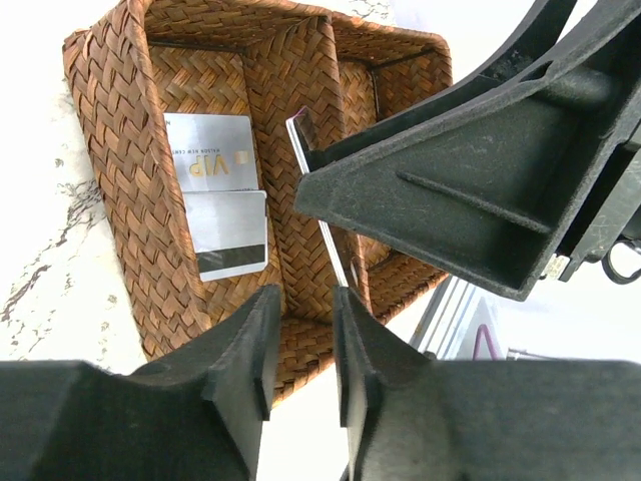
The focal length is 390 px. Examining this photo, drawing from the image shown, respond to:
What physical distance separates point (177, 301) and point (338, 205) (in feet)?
0.29

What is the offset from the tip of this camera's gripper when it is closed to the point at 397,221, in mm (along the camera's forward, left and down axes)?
(-17, -31, -27)

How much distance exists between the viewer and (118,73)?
0.495ft

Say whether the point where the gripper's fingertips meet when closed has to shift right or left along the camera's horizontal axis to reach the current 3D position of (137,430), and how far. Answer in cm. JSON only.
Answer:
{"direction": "left", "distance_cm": 1.7}

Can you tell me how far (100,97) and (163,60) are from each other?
0.07m

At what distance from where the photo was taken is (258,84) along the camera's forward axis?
25.2 cm

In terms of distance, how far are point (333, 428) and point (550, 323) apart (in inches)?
18.06

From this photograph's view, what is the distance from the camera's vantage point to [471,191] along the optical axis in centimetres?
12.4

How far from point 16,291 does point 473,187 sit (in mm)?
197

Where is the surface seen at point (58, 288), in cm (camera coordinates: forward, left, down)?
(18.7, 12.8, 2.1)

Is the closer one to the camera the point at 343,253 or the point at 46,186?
the point at 343,253

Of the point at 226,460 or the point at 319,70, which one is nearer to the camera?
the point at 226,460

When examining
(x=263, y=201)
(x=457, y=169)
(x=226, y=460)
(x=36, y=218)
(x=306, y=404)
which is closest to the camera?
(x=226, y=460)

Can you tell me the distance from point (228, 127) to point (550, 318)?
1.966ft

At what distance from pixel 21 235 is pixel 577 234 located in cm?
22.4

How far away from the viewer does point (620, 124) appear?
98 mm

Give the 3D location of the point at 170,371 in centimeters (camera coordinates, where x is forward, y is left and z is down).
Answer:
(6.9, 2.7, 2.2)

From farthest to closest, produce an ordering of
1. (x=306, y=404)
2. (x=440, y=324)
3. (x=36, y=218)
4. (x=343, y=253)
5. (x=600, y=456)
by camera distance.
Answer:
(x=440, y=324) → (x=306, y=404) → (x=36, y=218) → (x=343, y=253) → (x=600, y=456)

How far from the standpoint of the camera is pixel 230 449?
8.3 centimetres

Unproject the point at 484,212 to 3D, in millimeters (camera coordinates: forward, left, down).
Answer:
(126, -52, -10)

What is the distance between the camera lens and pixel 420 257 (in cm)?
13.1

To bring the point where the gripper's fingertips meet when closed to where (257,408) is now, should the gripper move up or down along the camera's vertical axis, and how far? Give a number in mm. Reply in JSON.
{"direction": "down", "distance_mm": 29}

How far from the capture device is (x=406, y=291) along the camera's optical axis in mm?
302

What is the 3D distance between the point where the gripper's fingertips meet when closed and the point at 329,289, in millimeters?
115

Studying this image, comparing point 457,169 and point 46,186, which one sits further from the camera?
point 46,186

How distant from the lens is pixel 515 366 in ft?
0.11

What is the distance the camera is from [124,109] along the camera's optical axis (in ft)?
0.51
